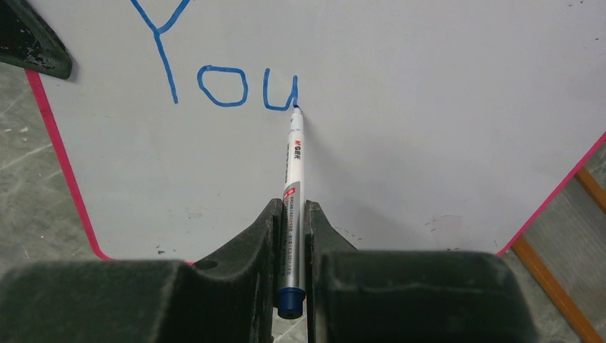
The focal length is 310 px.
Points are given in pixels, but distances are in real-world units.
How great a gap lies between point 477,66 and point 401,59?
0.182 ft

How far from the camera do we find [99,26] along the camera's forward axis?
0.162 m

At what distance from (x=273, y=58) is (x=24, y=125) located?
0.288 m

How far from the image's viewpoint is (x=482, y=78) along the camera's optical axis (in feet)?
0.701

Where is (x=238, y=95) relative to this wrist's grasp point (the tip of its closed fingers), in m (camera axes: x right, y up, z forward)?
(-0.039, 0.066, 0.048)

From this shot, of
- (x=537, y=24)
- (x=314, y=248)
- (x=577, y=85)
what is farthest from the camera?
(x=577, y=85)

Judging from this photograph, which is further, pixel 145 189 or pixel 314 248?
pixel 145 189

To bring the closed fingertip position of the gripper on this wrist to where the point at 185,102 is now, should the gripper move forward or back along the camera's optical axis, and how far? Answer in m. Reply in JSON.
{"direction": "forward", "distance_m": 0.046}

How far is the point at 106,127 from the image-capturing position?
0.647 ft

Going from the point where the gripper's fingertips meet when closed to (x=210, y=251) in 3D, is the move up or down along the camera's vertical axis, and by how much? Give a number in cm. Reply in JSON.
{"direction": "down", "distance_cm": 5.7}

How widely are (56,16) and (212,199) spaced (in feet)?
0.481

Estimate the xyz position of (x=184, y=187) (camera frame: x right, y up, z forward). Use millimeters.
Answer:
(-95, -13, 237)

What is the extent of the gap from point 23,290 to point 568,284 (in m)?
0.554

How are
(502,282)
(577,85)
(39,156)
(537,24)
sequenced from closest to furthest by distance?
(502,282), (537,24), (577,85), (39,156)

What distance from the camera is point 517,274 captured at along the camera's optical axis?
39.9cm

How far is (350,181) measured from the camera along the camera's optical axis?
0.857 ft

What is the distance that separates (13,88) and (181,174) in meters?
0.238

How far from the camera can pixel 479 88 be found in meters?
0.218

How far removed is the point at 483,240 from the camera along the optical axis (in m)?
0.342

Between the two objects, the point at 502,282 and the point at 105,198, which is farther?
the point at 105,198

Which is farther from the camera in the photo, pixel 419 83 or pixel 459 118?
pixel 459 118

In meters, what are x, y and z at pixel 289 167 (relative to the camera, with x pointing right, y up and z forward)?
(-0.011, 0.001, 0.168)

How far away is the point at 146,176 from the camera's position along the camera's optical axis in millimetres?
226

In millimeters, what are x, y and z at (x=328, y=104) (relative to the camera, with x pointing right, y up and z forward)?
(13, 44, 210)

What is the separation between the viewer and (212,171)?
232 millimetres

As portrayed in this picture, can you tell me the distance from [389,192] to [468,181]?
0.238ft

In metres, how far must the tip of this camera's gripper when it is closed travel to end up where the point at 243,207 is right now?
0.124
